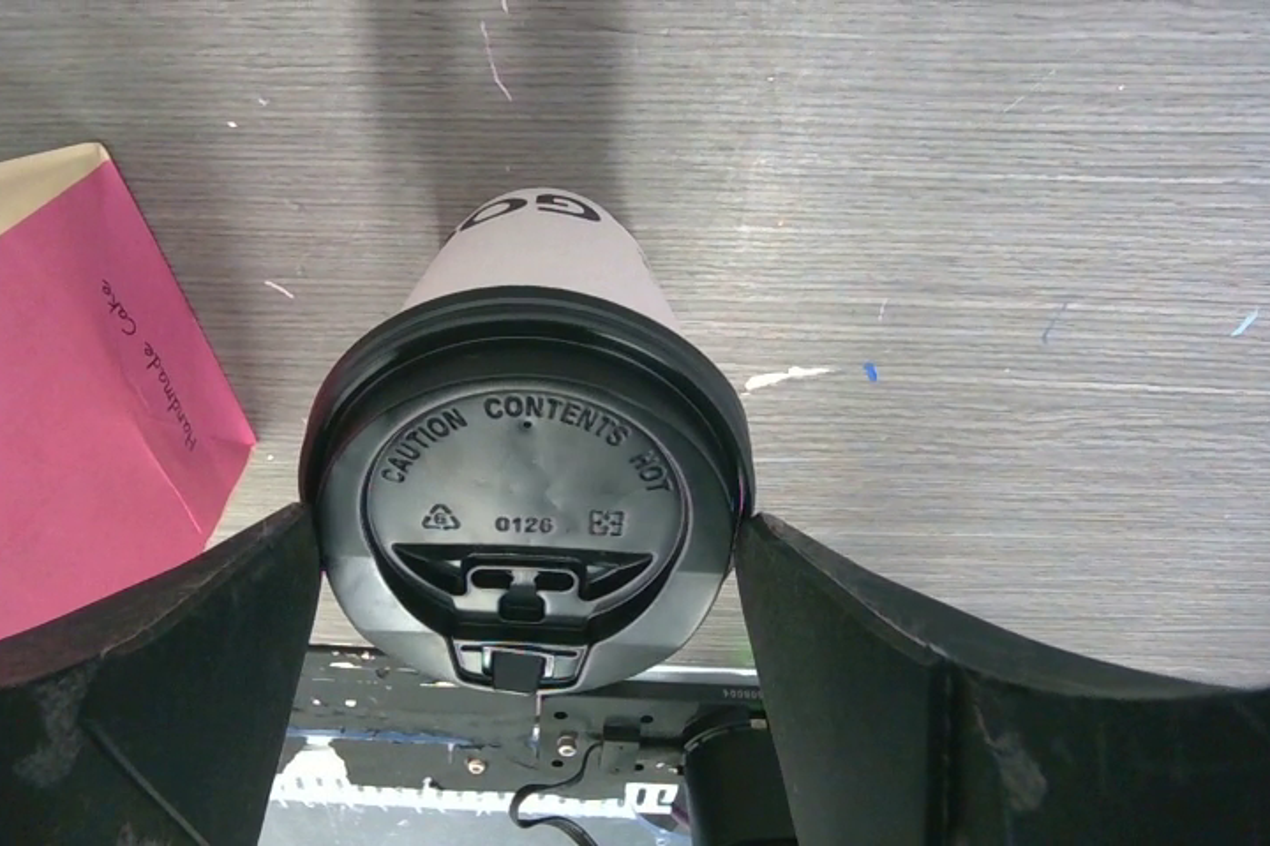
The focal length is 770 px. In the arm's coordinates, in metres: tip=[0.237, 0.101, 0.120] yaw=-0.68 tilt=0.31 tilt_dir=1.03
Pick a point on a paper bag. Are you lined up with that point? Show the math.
Paper bag: pixel (30, 439)
Going straight down, the gripper lands at: (527, 525)
Gap right in the image ≈ -0.118 m
Gap up in the image ≈ 0.000 m
Image right, in the arm's axes = (cos(yaw), sin(yaw)) = (cos(-0.68), sin(-0.68)) = (0.778, -0.629)
Image up, in the arm's axes = (-sin(yaw), cos(yaw)) = (0.629, 0.778)
Move = gap right * image right + gap up * image up = -0.118 * (0.778, -0.629) + 0.000 * (0.629, 0.778) = (-0.092, 0.074) m
Goal = tip + move = (0.237, 0.101) + (-0.092, 0.074) = (0.145, 0.175) m
Distance to move = sqrt((-0.092)^2 + 0.074^2) = 0.118 m
Lined up (within 0.02 m)? 0.118 >= 0.02, so no
